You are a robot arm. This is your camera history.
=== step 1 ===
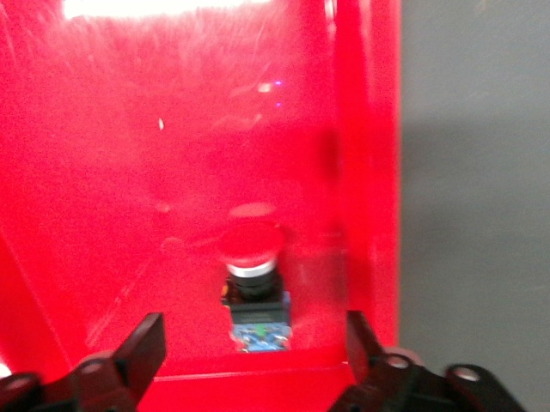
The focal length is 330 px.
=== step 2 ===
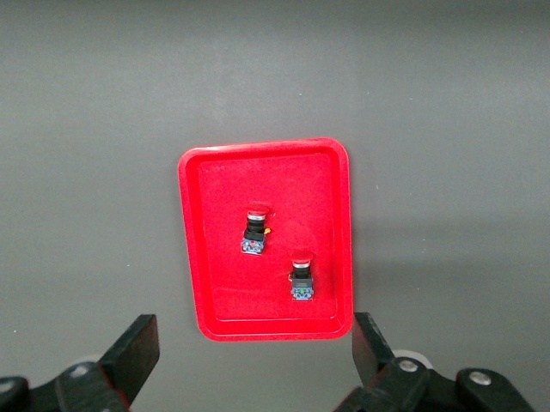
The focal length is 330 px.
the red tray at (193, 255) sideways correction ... 13.1 cm left.
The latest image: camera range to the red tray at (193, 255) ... 55.4 cm.
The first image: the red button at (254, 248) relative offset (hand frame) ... 0.3 cm left, then 3.8 cm up, then 2.9 cm forward.
